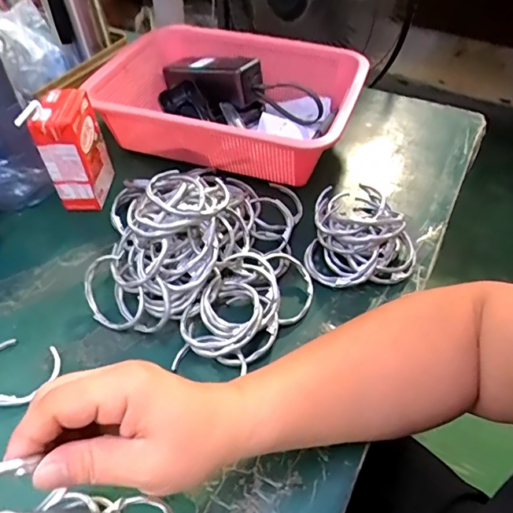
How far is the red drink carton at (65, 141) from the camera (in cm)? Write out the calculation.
Edges: (34, 100), (100, 210)
Physical size ≈ 13.3 cm
Size in the image = √((100 − 34)² + (210 − 100)²) = 128 px
Focal length ≈ 450 px
Depth = focal length × physical size ÷ size in the image = 450 × 13.3 ÷ 128 = 46.8 cm
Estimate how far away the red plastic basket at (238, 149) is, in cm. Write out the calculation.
Edges: (87, 79), (342, 134)
Physical size ≈ 32.0 cm
Size in the image = √((342 − 87)² + (134 − 79)²) = 261 px
Depth = focal length × physical size ÷ size in the image = 450 × 32.0 ÷ 261 = 55.2 cm
